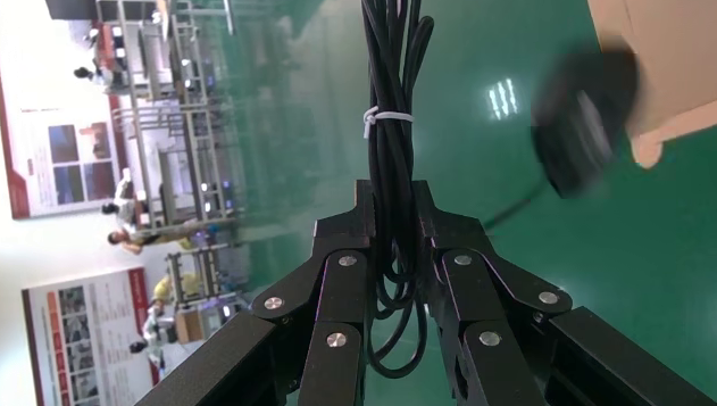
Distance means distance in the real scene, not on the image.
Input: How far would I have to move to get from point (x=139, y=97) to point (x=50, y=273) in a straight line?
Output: Estimated: 162.3 centimeters.
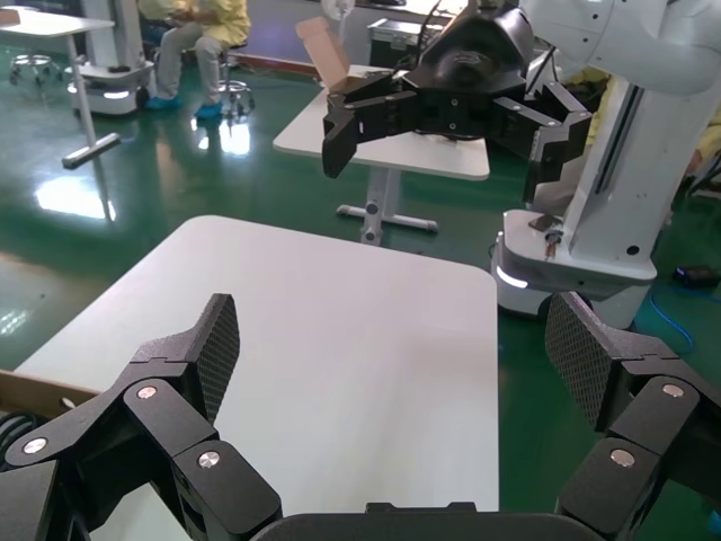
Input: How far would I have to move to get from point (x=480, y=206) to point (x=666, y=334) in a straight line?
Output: Estimated: 129.5 centimeters.
